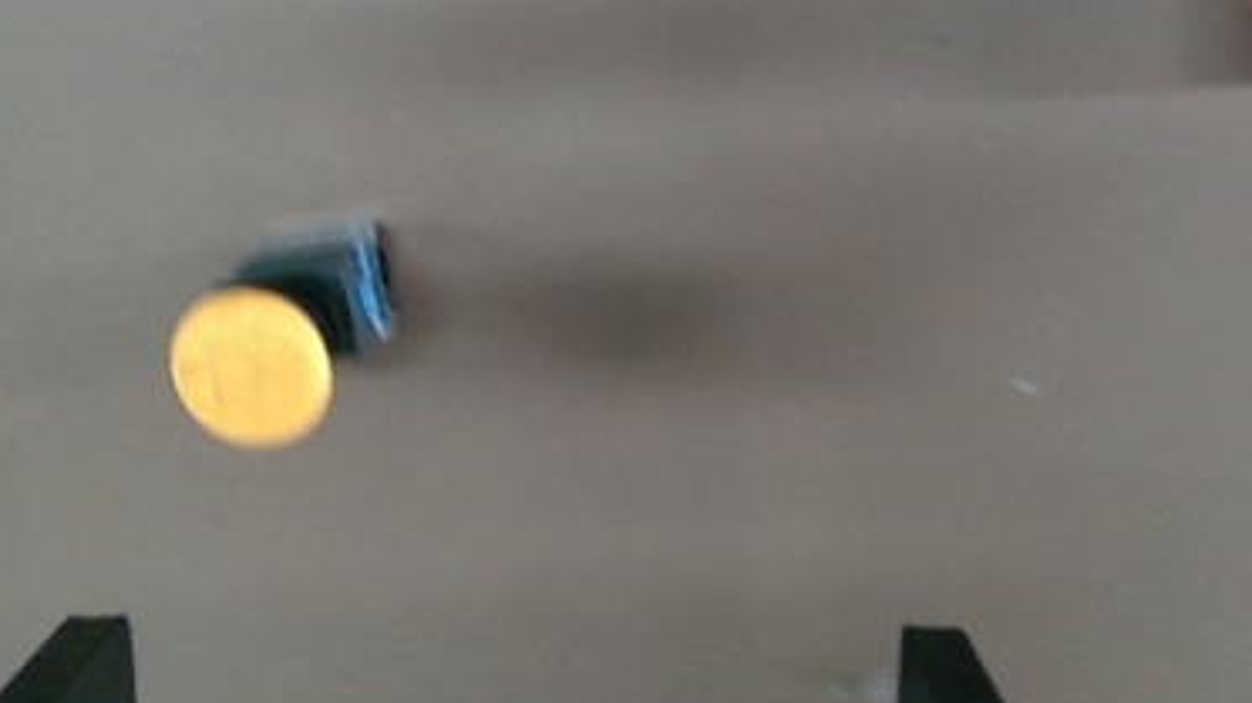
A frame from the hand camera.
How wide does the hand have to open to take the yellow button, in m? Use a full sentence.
Side to side, the width of the yellow button is about 0.038 m.
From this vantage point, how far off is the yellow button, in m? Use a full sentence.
The camera's distance to the yellow button comes out to 0.311 m.
